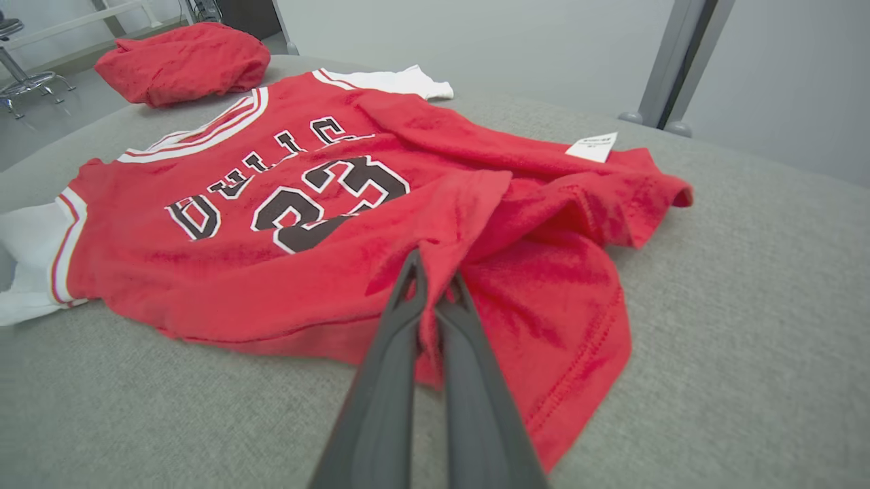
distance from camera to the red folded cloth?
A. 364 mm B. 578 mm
A
